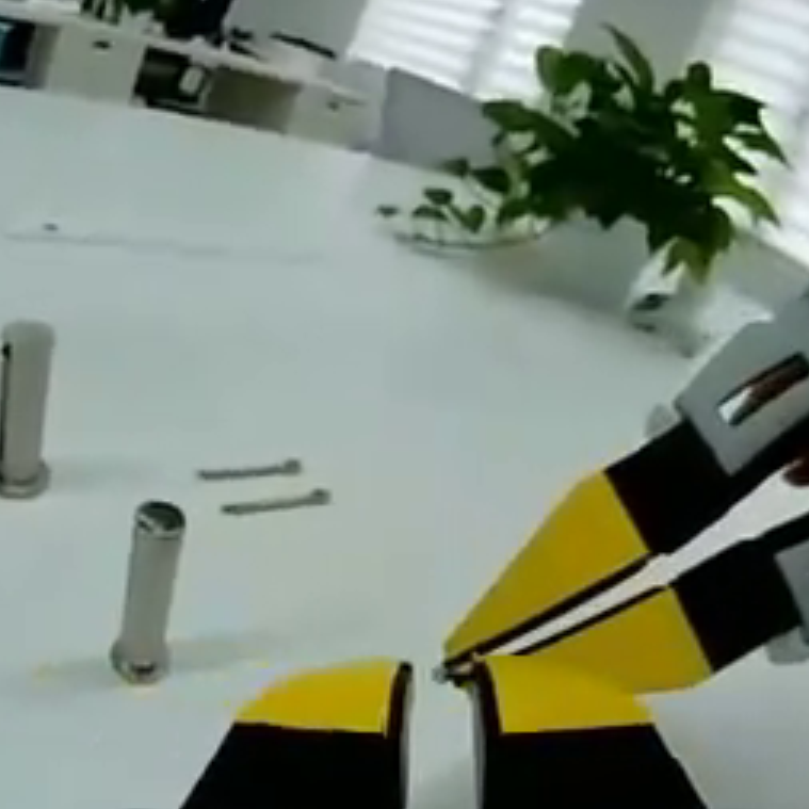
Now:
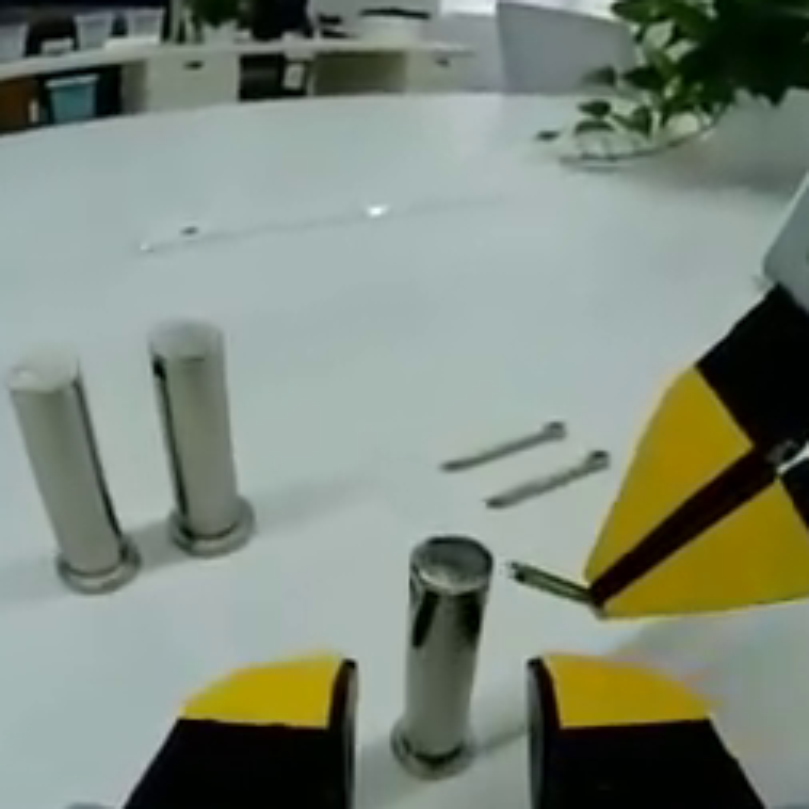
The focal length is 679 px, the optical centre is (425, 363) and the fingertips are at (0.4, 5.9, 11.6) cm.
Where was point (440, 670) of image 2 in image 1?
[143, 597]
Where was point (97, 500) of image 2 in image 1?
out of view
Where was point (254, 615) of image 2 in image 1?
[43, 554]
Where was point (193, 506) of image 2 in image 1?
[7, 458]
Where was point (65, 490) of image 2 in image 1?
out of view
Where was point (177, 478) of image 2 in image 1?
out of view
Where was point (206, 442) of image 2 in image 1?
[27, 413]
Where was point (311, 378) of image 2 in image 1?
[128, 377]
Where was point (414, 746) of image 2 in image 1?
[125, 659]
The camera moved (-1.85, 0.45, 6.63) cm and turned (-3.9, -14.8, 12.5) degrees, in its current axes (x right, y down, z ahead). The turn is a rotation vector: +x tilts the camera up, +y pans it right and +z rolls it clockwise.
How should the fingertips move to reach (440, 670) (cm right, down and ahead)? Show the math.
Same point in image 1: (143, 597)
Lens distortion: too large to triangulate
Depth by eye: about 11.4 cm
Right of the camera: about 0.3 cm
Down from the camera: about 5.6 cm
From the fingertips = (right, down, depth) - fingertips = (0.3, 5.6, 11.4) - (0.4, 5.9, 11.6) = (-0.1, -0.3, -0.2) cm
Would closing now pinch that exact spot? yes
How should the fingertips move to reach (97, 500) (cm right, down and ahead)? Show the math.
Same point in image 1: out of view, so can't triangulate
Depth by eye: about 16.2 cm
Right of the camera: about -8.7 cm
Down from the camera: about 3.6 cm
From the fingertips = (right, down, depth) - fingertips = (-8.7, 3.6, 16.2) - (0.4, 5.9, 11.6) = (-9.1, -2.3, 4.6) cm
Would closing now pinch that exact spot? no
